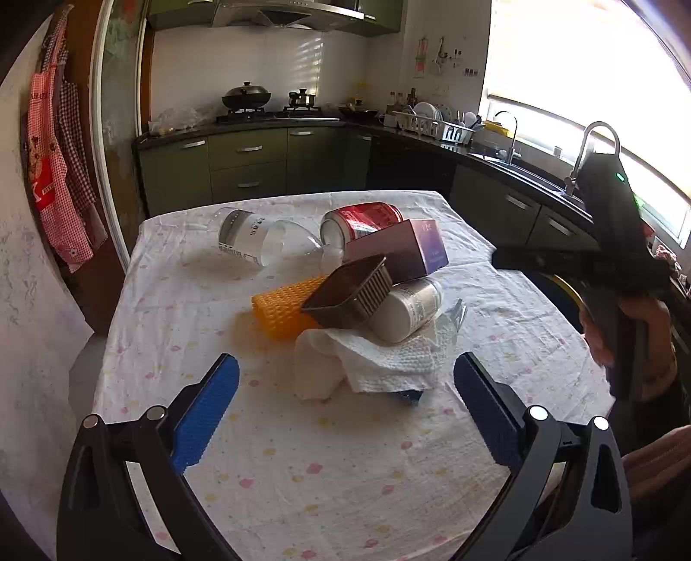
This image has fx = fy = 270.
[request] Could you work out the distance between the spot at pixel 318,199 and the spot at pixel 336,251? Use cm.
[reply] around 19.9 cm
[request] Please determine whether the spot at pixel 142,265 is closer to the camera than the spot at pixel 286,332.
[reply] nope
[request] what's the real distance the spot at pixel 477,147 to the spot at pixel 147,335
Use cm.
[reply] around 168.1 cm
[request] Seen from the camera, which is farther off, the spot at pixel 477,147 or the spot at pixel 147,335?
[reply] the spot at pixel 477,147
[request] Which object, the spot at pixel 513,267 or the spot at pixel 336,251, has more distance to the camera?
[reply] the spot at pixel 336,251
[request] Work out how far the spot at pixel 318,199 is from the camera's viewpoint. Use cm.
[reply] around 46.2 cm
